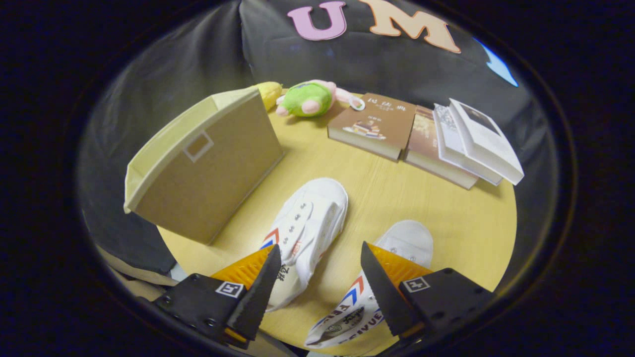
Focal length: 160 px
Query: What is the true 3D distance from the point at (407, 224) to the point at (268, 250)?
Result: 16.7 cm
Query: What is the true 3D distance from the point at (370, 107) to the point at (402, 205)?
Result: 31.0 cm
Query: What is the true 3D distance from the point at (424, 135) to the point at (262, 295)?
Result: 40.1 cm
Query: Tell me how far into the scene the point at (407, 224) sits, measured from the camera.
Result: 18.3 cm
